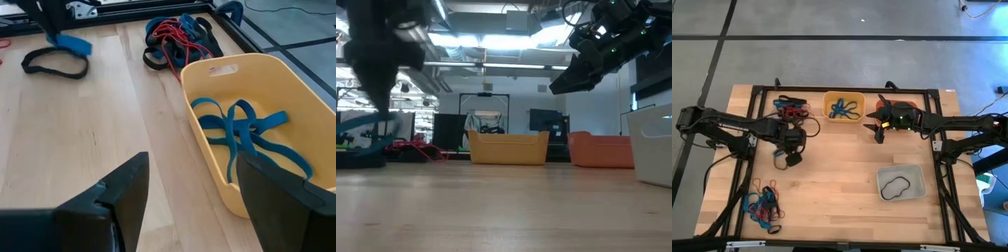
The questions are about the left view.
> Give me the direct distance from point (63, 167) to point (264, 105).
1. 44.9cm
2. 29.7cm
2
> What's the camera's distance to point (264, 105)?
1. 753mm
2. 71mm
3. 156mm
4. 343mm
4
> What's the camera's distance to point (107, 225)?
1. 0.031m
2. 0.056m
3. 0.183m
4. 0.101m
2
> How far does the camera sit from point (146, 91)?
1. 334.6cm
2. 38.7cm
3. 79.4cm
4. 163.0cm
2
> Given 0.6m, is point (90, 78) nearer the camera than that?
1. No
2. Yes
2
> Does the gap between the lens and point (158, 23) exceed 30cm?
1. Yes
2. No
1
